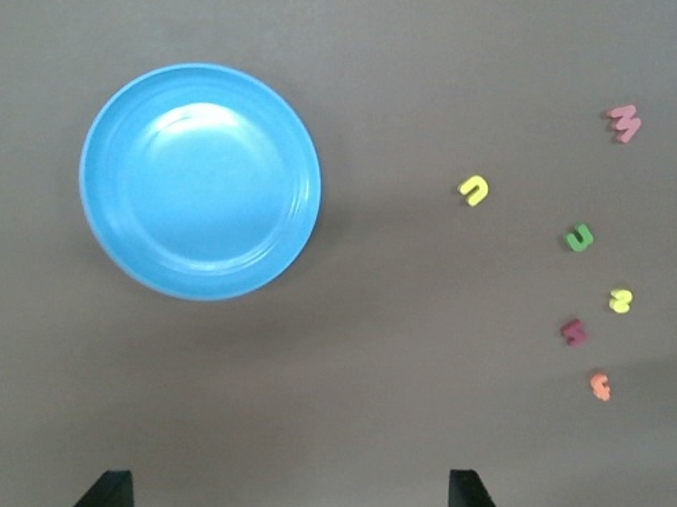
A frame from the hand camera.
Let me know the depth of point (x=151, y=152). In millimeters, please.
455

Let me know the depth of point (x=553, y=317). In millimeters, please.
567

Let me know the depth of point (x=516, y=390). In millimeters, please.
580

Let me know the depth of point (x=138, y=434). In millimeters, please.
517

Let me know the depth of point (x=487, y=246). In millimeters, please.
535

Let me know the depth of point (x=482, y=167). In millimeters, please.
515

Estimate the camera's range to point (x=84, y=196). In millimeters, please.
433

